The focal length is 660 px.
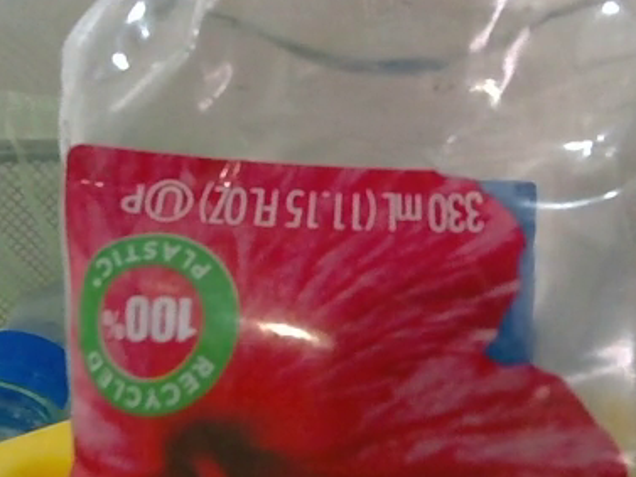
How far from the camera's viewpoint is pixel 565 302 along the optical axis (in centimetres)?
5.5

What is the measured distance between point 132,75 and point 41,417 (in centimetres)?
13.8

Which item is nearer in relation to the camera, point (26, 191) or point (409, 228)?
point (409, 228)

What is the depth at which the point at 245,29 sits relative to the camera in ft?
0.21

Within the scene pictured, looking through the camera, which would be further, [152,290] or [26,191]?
[26,191]

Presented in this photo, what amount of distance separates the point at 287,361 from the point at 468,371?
15mm

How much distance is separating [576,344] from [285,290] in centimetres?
2.5

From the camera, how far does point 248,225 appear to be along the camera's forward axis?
0.183ft

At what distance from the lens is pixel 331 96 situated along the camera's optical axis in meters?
0.06

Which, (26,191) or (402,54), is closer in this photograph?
(402,54)

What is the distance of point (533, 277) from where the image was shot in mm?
55

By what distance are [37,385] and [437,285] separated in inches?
6.12

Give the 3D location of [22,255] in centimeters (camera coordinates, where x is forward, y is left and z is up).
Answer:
(25.2, 10.8, -0.6)

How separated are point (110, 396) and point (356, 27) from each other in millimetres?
39

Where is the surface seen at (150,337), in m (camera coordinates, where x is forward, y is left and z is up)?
(0.055, 0.013, -0.008)

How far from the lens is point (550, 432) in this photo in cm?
5.2

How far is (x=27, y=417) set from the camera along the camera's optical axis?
17.5 cm

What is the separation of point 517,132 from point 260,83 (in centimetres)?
2.4

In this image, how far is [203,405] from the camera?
0.175ft

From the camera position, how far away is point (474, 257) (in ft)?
0.18

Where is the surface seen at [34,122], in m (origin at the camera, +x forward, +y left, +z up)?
(0.235, 0.097, 0.040)
